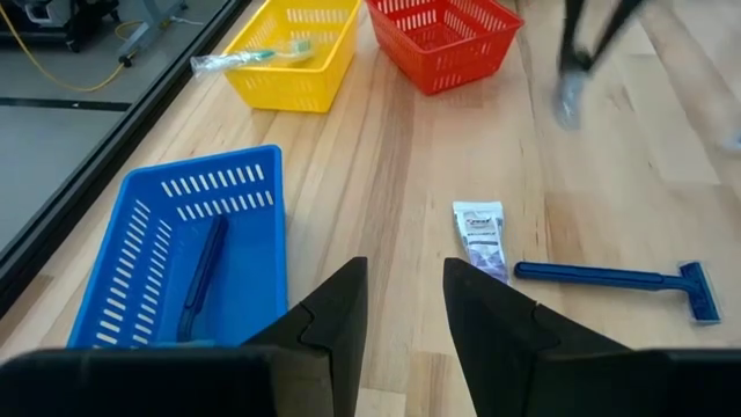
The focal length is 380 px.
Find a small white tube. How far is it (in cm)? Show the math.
Position in the image: (477, 233)
Edge pixels: (461, 244), (501, 241)
Apparent span = sqrt((501 - 461)^2 + (244 - 241)^2) = 40 px
Real span ≈ 2.8 cm
Distance from the camera = focal length * real span / apparent span = 380 * 2.8 / 40 = 26.6 cm
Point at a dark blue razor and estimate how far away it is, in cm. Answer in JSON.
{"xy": [203, 278], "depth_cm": 26.1}
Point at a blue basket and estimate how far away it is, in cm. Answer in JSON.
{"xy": [175, 261], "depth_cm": 28.1}
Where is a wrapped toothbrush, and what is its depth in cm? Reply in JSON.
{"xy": [249, 56], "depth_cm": 35.6}
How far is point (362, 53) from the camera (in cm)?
44.5
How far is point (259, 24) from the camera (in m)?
0.41
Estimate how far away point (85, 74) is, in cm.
216.7
